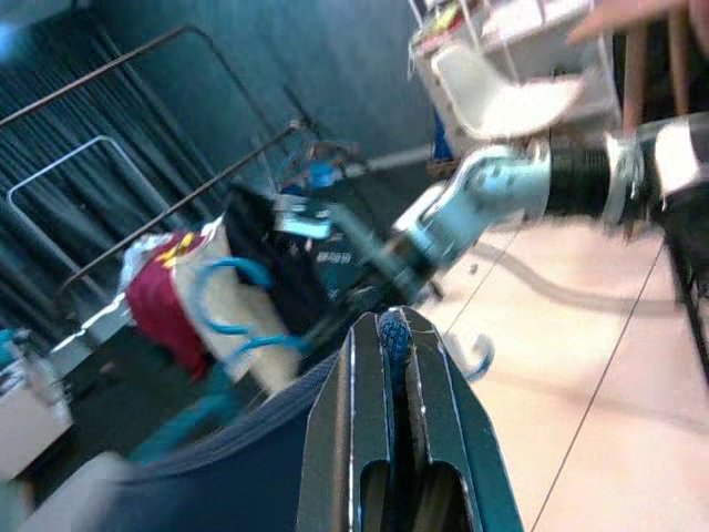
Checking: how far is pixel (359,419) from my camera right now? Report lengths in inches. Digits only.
2.7
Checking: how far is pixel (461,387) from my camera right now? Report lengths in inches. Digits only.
3.1
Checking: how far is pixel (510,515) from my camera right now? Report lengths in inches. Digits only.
2.4
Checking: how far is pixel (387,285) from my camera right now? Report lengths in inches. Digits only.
15.1
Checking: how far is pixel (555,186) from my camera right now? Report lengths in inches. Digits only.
15.3
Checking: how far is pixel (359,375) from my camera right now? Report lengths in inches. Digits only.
3.1
